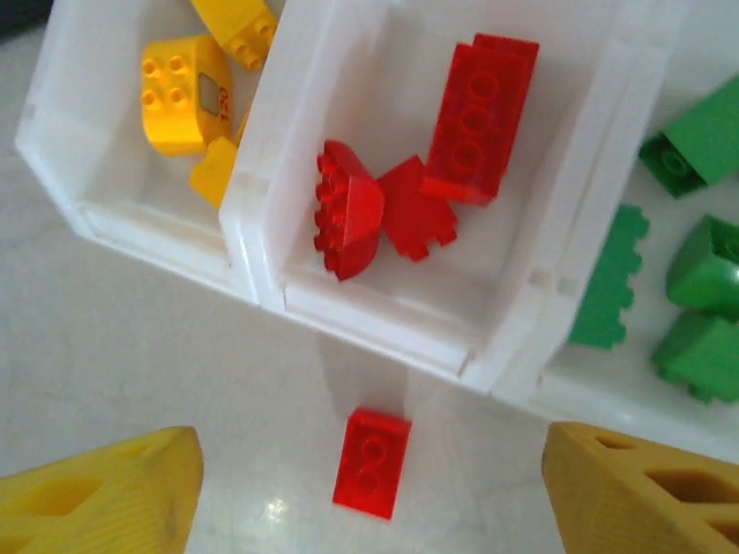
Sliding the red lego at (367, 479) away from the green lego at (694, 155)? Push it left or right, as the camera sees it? left
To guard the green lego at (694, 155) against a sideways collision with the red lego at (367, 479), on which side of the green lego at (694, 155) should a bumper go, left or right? left
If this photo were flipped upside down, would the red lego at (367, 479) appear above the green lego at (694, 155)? yes
